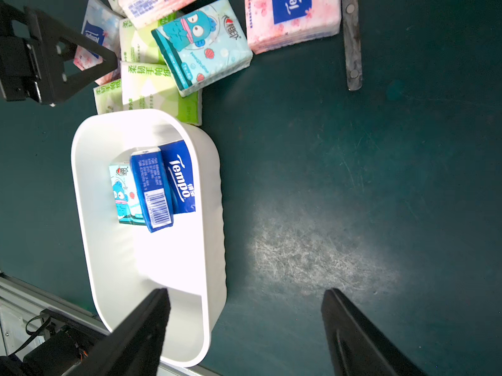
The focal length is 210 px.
Once the photo is flipped top to bottom, which side of the frame holds the shallow white plastic storage box at pixel (x=137, y=261), left or right?
A) right
B) left
B) left
If you push the shallow white plastic storage box at pixel (x=137, y=261) toward the centre of the photo, on which side of it are you, right or left?
A) left
B) right
A) left
